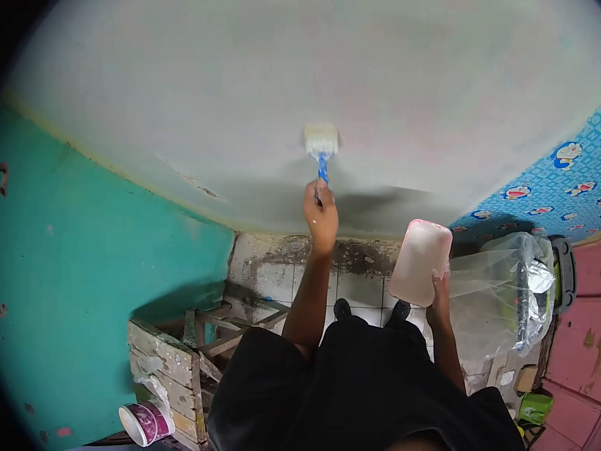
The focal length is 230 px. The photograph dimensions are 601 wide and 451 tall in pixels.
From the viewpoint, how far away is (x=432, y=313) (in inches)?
16.43

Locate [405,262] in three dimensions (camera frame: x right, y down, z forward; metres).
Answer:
(0.239, 0.084, 0.488)

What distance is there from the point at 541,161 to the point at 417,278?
438 millimetres

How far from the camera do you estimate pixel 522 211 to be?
22.43 inches

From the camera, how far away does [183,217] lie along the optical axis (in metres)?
1.190

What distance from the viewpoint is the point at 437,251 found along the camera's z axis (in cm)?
49.9

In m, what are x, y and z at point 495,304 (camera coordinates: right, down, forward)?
(0.639, 0.262, 0.529)

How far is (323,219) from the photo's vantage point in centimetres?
43.7

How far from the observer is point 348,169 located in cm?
58.3

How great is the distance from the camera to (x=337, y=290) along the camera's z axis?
147.6 centimetres

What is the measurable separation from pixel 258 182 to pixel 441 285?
0.608 meters

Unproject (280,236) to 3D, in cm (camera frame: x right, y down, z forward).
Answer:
(-14.5, 7.7, 165.7)

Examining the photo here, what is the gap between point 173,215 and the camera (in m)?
1.099

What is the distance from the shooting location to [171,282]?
3.728 ft
